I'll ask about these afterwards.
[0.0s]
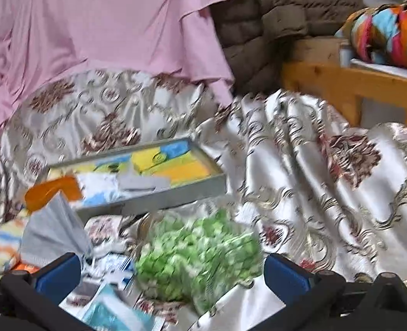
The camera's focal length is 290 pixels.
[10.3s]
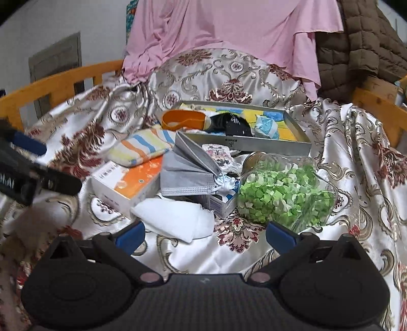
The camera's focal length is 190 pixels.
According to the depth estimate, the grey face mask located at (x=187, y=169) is 26 cm from the camera.
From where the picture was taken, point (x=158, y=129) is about 35 cm away.
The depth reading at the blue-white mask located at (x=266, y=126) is 39 cm.
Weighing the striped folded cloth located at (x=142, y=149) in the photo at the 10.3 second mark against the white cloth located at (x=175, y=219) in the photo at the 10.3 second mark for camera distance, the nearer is the white cloth.
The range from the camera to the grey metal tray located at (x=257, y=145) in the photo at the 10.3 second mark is 38 cm.
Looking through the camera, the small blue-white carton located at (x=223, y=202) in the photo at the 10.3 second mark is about 25 cm away.
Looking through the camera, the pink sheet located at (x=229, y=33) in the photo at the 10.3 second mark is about 82 cm away.
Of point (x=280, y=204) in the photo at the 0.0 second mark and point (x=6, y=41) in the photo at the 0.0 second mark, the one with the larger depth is point (x=6, y=41) in the photo at the 0.0 second mark.
